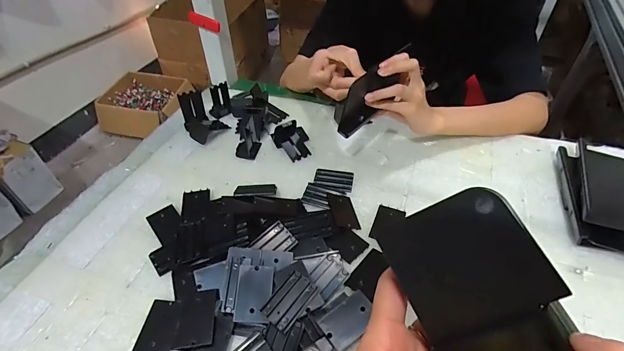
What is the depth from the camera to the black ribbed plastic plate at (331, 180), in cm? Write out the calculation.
Edge pixels: (314, 177), (353, 183)
Real size parallel to the image plane ≈ 5.6 cm
Size in the image = √((353 − 314)² + (183 − 177)²) = 39 px
Focal length ≈ 350 px
Distance = focal length × real size / size in the image = 350 × 5.6 / 39 = 50.3 cm
